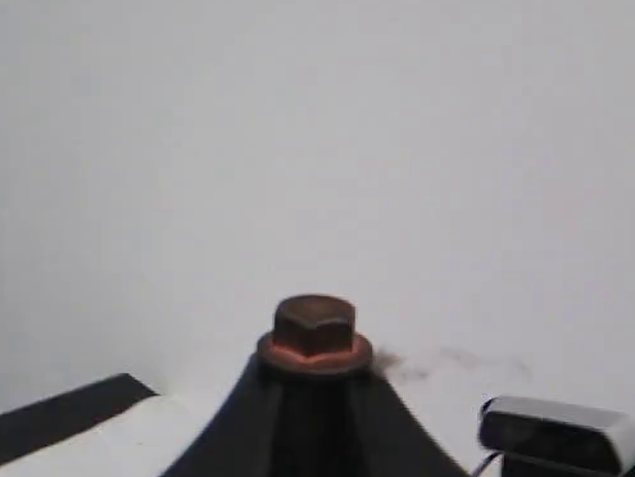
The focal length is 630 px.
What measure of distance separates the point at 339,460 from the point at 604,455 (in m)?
0.24

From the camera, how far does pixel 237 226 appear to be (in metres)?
0.67

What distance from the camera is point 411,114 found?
0.59 m

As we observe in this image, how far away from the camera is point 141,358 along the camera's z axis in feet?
2.42

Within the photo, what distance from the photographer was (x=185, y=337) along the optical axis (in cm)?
71.4

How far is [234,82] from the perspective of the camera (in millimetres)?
654

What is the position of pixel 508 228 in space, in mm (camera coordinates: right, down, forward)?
(171, -9, 574)

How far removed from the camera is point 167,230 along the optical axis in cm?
70.5

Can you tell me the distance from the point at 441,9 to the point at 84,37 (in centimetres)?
40.4

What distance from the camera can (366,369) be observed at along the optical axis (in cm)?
10.6

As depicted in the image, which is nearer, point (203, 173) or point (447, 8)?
point (447, 8)

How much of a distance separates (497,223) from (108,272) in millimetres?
443

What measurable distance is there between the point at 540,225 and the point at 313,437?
502 millimetres

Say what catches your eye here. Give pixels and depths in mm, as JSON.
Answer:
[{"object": "rust-coloured bolt", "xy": [314, 332], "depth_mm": 103}]

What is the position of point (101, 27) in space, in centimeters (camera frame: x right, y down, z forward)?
(-24.2, -23.7, 70.3)

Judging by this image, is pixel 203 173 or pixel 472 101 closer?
pixel 472 101

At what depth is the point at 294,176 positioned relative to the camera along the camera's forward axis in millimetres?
643
